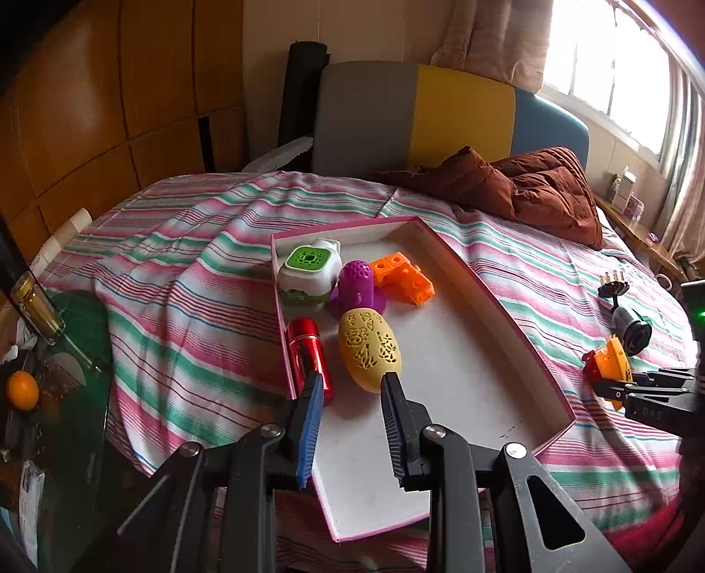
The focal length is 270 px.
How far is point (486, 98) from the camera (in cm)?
65.1
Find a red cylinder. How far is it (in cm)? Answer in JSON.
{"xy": [309, 353], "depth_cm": 19.0}
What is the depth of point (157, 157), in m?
0.69
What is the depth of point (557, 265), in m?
0.35
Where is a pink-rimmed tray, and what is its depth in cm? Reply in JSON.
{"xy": [470, 367], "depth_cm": 20.7}
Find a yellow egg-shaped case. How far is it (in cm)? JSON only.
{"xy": [370, 348], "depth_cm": 18.6}
